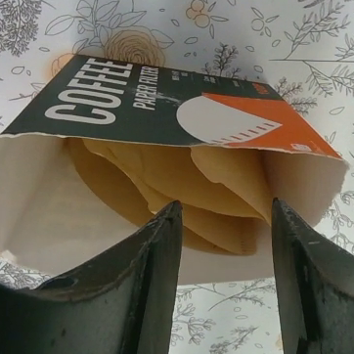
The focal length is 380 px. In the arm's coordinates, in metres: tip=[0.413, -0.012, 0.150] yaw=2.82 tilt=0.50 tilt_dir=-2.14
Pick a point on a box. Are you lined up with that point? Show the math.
Box: at (157, 180)
Where the gripper would land: (217, 182)
Error right in the image ≈ -0.027 m
Error up in the image ≈ -0.002 m
Image right, in the arm's axes = (cos(yaw), sin(yaw)) = (cos(2.82), sin(2.82)) = (-0.949, 0.316)
Image up, in the arm's axes = (-sin(yaw), cos(yaw)) = (-0.316, -0.949)
Move = error right · image right + error up · image up = -0.027 · (-0.949, 0.316) + (-0.002) · (-0.316, -0.949) = (0.026, -0.007) m
Goal = tip + move = (0.413, -0.012) + (0.026, -0.007) = (0.439, -0.019) m
Distance to move = √(0.026² + (-0.007)²) = 0.027 m
Lined up (within 0.02 m)? 0.027 ≥ 0.02, so no
